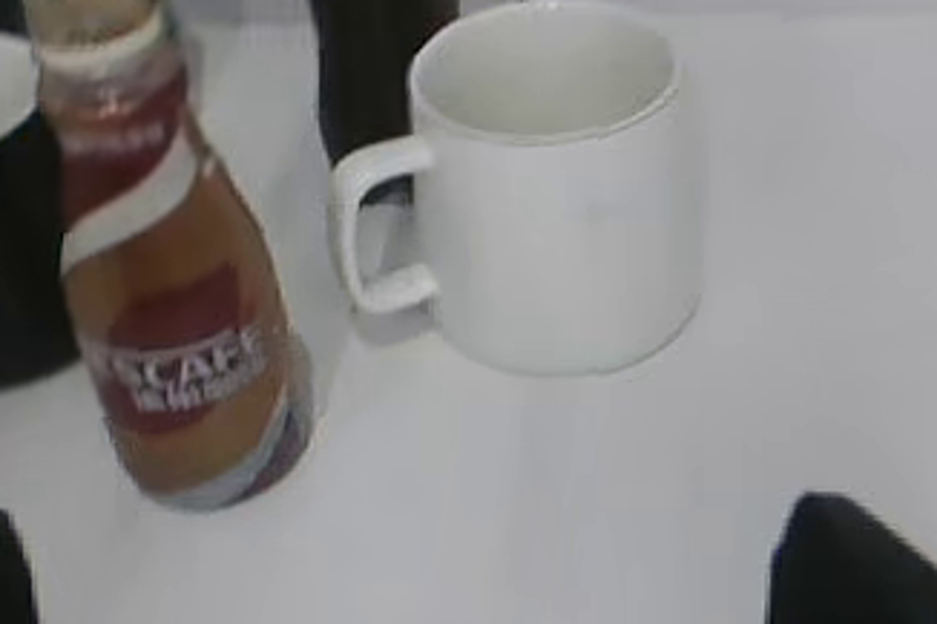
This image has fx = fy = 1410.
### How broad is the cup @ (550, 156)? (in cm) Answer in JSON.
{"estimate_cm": 11.1}

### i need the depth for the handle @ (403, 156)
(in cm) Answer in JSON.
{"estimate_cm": 39.7}

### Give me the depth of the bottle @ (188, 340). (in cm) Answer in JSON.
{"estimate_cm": 35.8}

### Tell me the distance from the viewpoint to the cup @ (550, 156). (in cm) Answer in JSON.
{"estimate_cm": 38.0}

